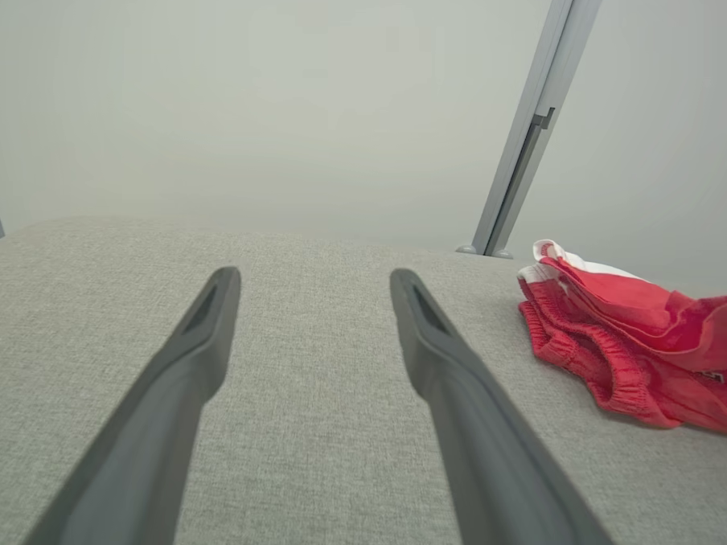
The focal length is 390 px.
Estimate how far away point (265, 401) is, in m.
0.232
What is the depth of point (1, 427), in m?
0.202
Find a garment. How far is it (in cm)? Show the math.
Location: (657, 338)
Opposite edges: (661, 428), (697, 299)
Apparent size = √((697 − 661)² + (428 − 299)²) = 134 px
Actual size ≈ 8.2 cm
Depth = focal length × actual size ÷ apparent size = 390 × 8.2 ÷ 134 = 23.9 cm
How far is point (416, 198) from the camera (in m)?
0.721
